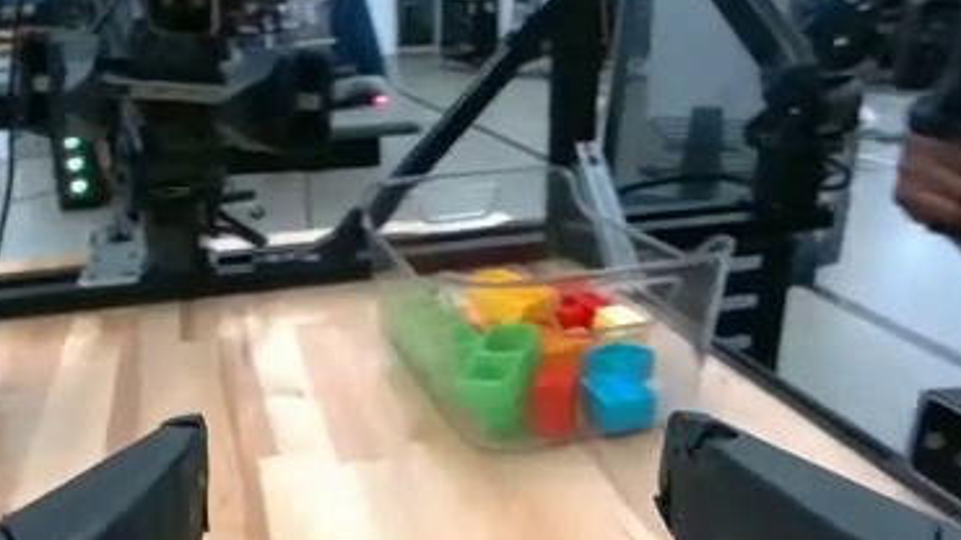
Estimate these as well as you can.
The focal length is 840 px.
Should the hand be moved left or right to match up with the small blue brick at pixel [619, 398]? right
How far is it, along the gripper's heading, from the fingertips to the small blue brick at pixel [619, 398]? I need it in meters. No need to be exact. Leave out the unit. 0.34
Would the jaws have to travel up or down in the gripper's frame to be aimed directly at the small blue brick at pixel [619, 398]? down
